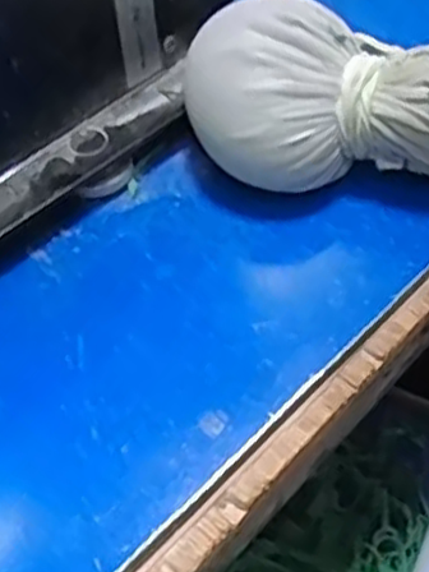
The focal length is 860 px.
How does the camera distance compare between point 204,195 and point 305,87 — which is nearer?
point 305,87

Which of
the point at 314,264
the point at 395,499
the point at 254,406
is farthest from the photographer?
the point at 395,499

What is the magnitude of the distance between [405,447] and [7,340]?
0.601 feet

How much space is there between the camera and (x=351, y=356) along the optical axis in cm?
25.0

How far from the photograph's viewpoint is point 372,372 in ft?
0.81

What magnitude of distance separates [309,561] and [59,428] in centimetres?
13.2

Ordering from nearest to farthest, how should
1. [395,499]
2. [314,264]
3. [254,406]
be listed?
1. [254,406]
2. [314,264]
3. [395,499]

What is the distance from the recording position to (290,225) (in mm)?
273

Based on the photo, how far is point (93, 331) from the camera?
0.26m

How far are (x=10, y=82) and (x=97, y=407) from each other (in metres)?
0.10

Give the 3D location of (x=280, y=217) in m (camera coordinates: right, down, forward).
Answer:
(0.021, -0.022, 0.276)

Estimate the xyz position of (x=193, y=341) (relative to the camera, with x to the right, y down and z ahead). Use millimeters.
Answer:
(-6, 16, 252)

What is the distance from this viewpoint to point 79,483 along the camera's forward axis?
0.746 ft

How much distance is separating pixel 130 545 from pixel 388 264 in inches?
4.48

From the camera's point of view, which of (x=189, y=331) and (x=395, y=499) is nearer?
(x=189, y=331)

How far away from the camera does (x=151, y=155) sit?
0.30 metres

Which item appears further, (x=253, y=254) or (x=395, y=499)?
(x=395, y=499)

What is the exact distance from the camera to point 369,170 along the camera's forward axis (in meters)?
0.28

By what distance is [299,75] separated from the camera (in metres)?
0.26

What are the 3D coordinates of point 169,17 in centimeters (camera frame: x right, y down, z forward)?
(-1.4, -8.7, 28.5)

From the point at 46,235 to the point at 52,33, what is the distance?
0.201ft

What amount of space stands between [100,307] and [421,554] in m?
0.17

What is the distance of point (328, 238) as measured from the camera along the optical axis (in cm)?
27.0
